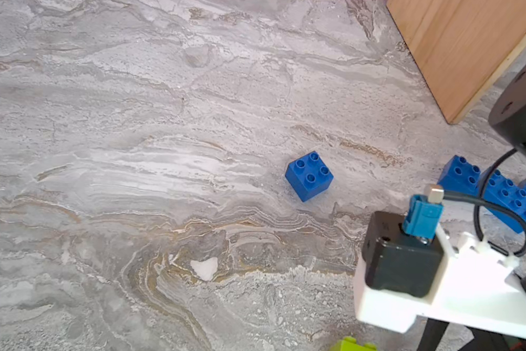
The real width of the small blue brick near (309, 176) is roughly 0.04 meters.
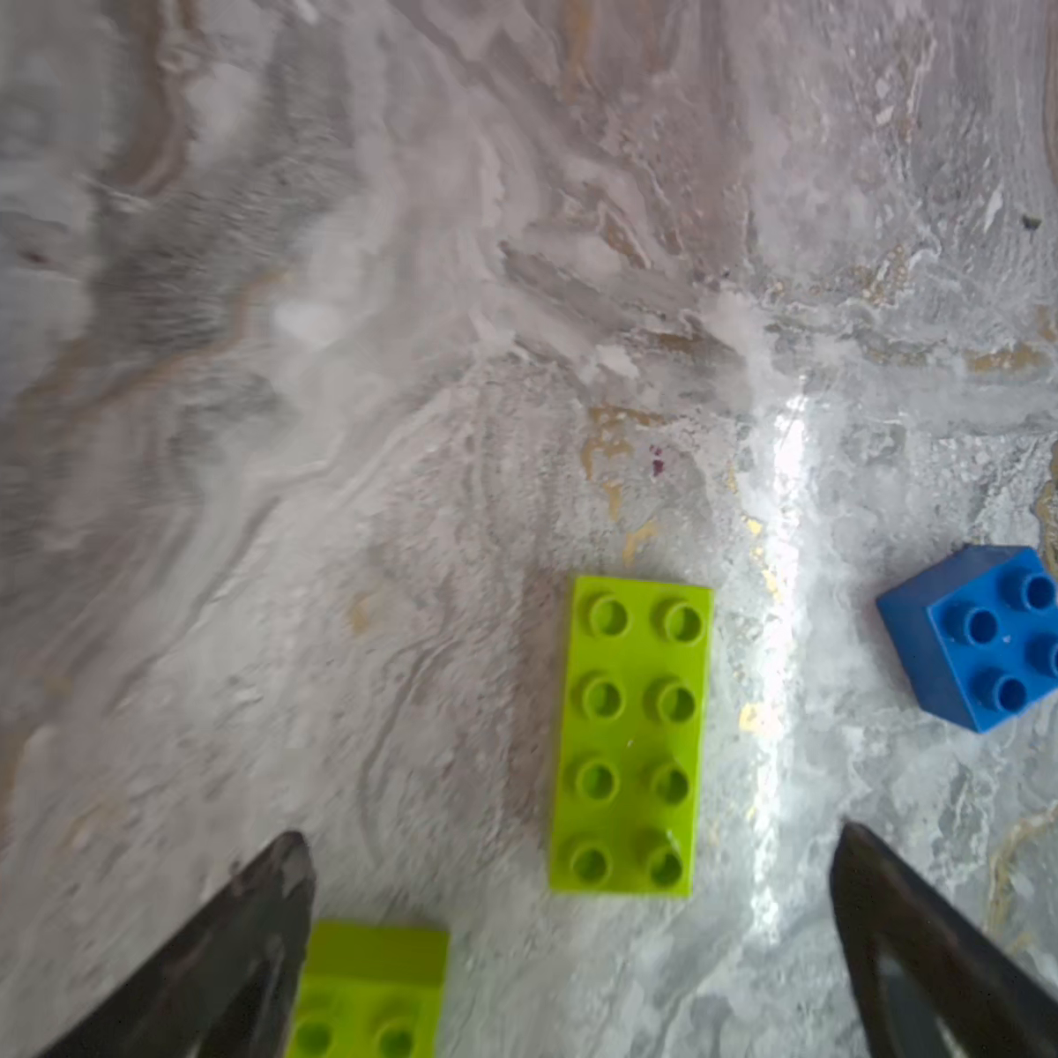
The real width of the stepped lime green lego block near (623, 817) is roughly 0.03 meters.
